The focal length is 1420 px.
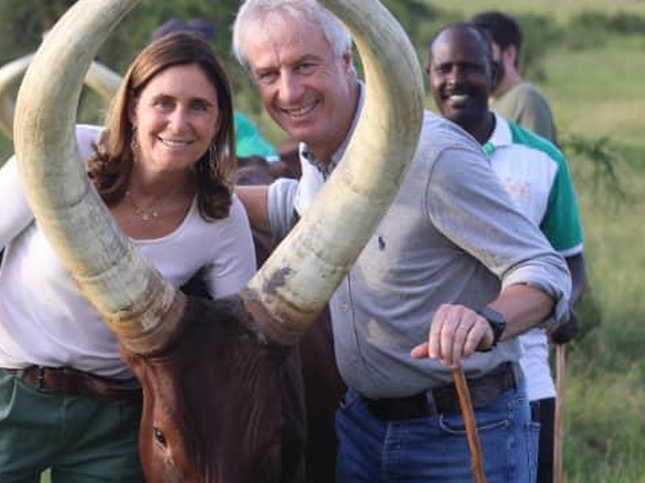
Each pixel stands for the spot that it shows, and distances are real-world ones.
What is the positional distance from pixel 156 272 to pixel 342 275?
1.40ft

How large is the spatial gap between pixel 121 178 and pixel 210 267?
324mm

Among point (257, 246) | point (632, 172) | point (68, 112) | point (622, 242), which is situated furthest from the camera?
point (632, 172)

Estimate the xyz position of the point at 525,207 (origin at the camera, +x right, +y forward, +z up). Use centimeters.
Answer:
(63, 442, 10)

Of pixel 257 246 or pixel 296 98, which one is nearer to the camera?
pixel 296 98

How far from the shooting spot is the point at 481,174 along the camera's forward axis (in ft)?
10.9

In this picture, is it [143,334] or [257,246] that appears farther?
[257,246]

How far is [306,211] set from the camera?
10.9 ft

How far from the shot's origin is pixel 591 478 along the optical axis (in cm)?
645

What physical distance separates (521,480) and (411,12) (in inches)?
589

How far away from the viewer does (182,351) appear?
3272 mm

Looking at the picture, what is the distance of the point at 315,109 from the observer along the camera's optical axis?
342cm

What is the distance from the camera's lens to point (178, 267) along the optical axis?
11.5 feet

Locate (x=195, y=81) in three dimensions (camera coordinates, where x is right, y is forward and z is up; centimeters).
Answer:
(-30, 336, 37)

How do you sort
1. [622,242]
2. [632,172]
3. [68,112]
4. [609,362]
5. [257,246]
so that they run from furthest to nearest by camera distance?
[632,172] > [622,242] > [609,362] > [257,246] > [68,112]

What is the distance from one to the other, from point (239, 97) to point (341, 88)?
9352 millimetres

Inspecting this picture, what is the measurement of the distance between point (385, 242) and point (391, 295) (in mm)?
131

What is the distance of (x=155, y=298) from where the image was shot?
3221 mm

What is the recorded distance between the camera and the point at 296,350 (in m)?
3.76

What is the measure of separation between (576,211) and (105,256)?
76.9 inches

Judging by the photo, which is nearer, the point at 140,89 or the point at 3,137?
the point at 140,89

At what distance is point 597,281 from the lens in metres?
10.0

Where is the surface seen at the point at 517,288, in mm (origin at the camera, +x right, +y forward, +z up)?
(437, 3189, -106)
